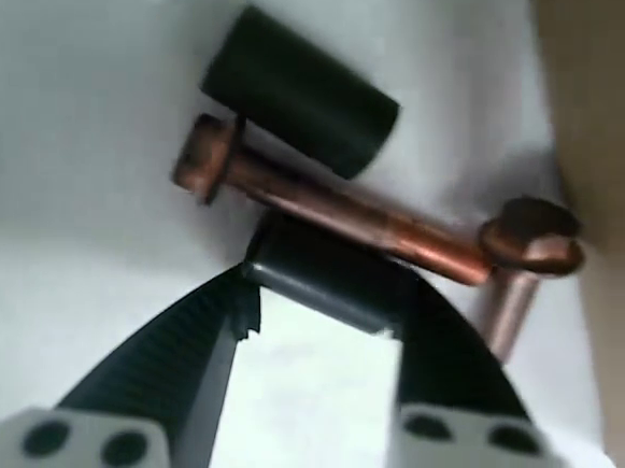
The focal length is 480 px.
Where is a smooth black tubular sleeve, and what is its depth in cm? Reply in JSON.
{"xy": [267, 74], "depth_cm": 9.9}
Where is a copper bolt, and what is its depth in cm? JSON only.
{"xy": [214, 158], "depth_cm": 10.8}
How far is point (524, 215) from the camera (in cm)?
11.4
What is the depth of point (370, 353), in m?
0.145
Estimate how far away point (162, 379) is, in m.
0.091
